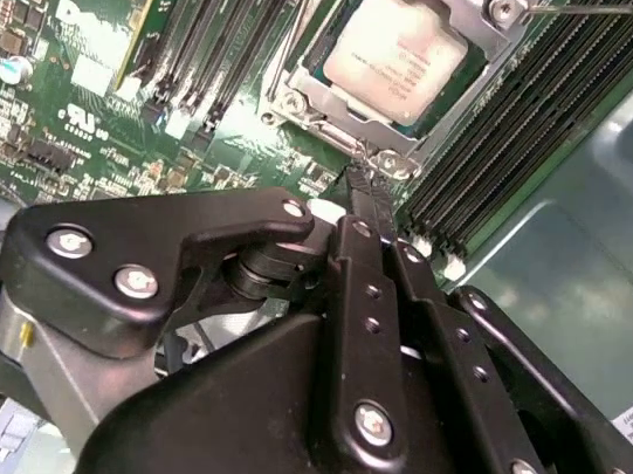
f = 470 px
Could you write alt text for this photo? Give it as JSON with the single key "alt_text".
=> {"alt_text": "A black robotic gripper reaching toward a processor socket on a green circuit board with long black slots."}
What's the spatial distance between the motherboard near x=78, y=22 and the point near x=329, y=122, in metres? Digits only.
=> 0.099
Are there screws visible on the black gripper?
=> Yes, several.
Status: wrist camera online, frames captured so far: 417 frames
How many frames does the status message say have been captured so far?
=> The status message says 417 frames have been captured so far.
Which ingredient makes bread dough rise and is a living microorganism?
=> Yeast.
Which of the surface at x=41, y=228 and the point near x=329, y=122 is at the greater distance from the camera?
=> point near x=329, y=122
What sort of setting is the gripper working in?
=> It is working over the inside of a computer or server, above a green circuit board.
